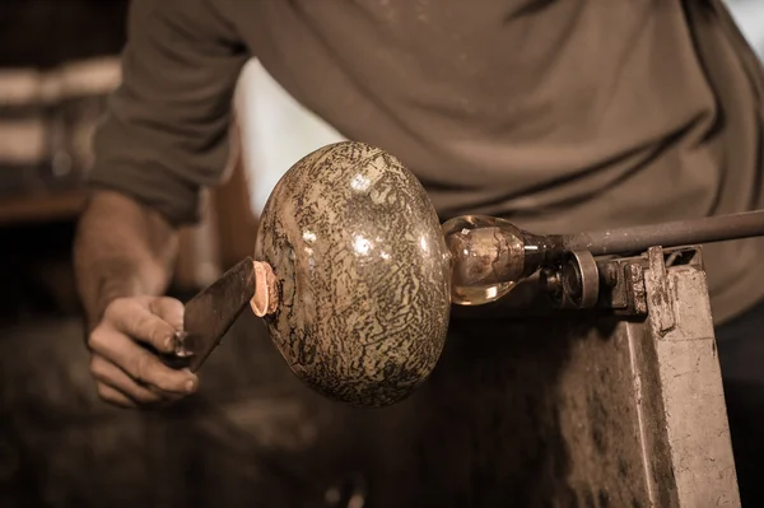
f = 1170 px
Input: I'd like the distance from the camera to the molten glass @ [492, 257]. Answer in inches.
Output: Maybe 37.8 inches.
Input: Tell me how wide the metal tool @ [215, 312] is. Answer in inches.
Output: Looks like 1.6 inches.
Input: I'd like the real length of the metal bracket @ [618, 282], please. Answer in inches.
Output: It measures roughly 5.2 inches.
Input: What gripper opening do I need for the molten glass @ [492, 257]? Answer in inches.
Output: Close to 2.7 inches.
